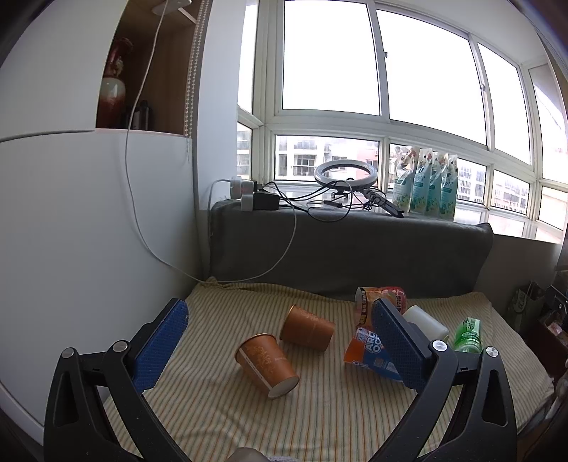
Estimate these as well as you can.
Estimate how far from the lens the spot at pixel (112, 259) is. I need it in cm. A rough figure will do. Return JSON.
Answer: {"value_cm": 30}
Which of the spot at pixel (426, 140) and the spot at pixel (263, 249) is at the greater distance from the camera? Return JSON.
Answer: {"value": "spot at pixel (426, 140)"}
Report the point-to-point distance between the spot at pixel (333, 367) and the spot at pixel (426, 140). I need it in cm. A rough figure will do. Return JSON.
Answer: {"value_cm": 134}
